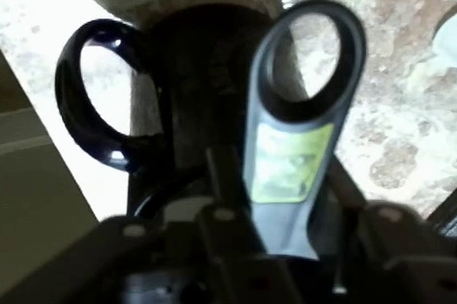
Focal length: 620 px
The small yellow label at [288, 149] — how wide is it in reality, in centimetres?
1.5 centimetres
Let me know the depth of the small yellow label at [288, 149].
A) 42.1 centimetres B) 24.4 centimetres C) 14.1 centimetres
C
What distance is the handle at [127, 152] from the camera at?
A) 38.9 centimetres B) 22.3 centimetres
B
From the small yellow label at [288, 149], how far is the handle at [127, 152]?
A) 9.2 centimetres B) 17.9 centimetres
A
